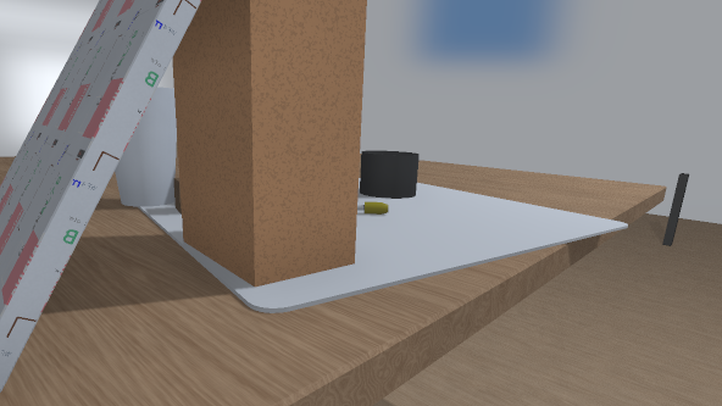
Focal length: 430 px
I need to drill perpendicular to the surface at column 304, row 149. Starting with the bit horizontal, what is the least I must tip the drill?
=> 0°
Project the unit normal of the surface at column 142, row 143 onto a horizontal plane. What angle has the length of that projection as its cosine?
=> 6°
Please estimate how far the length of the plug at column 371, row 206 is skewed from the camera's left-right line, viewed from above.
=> 1°
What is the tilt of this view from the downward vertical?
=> 79°
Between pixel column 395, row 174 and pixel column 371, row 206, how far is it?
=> 4.1 inches
